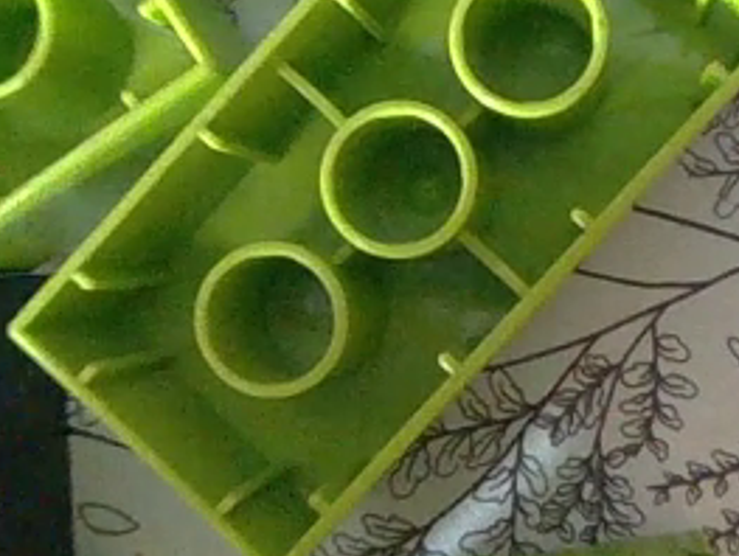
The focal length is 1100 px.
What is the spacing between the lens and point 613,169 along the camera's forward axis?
104mm

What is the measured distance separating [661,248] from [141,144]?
0.050 metres

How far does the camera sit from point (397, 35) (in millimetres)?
106

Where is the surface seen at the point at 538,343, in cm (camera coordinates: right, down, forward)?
(1.7, 0.7, 11.1)

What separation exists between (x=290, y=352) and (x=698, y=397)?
1.60 inches

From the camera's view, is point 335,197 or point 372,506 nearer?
point 335,197

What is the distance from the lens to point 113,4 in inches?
4.46

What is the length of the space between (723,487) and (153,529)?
0.059m

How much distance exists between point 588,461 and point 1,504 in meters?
0.056

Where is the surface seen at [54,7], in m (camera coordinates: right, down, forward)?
(-0.027, -0.023, 0.099)

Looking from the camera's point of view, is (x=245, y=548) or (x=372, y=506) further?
(x=372, y=506)

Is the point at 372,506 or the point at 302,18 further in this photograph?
the point at 372,506

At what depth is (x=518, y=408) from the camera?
0.111 meters

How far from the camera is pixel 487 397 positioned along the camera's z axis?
0.112 m

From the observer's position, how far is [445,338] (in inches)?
4.22

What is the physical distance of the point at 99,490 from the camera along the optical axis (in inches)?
4.76

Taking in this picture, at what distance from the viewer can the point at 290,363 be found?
0.348ft

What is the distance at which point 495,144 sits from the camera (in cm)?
10.6

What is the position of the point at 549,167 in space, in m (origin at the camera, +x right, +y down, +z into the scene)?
(0.018, -0.011, 0.106)
